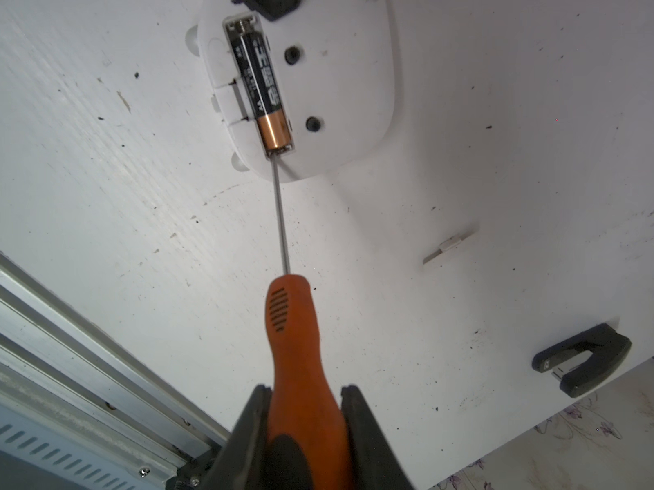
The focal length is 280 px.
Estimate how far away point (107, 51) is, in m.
0.141
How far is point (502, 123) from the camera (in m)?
0.207
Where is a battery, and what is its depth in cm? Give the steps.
Location: (247, 43)
Endpoints: (246, 90), (275, 80)
Apparent span = sqrt((275 - 246)^2 + (90 - 80)^2) = 31 px
Real span ≈ 1.4 cm
Depth = focal length * real span / apparent span = 280 * 1.4 / 31 = 12.6 cm
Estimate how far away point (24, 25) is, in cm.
13.1
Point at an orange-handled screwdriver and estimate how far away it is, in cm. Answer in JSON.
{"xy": [307, 446], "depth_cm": 6.0}
